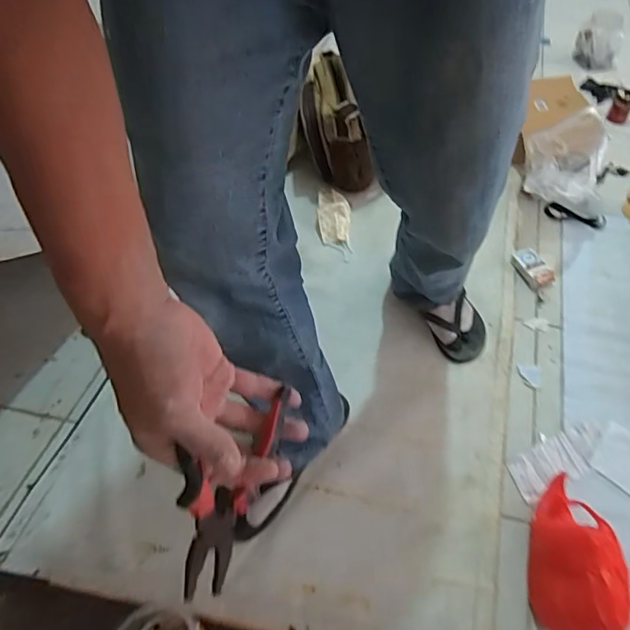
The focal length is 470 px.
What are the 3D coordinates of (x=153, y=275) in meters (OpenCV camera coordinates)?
(-0.103, -0.029, 0.346)

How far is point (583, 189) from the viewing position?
0.93m

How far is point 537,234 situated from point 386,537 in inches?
30.42

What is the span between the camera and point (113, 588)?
749mm

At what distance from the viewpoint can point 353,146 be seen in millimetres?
1076

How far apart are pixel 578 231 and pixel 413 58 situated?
85.9 cm

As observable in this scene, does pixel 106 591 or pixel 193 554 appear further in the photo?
pixel 106 591

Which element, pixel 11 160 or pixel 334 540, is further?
pixel 334 540

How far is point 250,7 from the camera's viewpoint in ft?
1.29

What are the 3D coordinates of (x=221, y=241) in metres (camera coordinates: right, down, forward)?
(-0.085, -0.074, 0.487)

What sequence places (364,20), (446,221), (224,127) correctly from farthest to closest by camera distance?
(446,221) → (224,127) → (364,20)

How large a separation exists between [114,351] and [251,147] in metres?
0.24

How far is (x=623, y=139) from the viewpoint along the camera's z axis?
4.139 ft

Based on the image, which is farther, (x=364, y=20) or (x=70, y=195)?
(x=364, y=20)

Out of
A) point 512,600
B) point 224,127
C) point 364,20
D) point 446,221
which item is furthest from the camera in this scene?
point 512,600

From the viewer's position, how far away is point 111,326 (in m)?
0.32

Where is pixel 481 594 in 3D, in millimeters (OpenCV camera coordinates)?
(253, 411, 677)

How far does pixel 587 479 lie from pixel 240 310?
2.118ft

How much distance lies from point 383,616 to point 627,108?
58.88 inches

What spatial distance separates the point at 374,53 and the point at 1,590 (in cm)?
82.9

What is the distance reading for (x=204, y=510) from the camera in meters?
0.34

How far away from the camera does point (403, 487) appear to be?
2.582 ft

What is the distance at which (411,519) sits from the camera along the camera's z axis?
2.491 ft
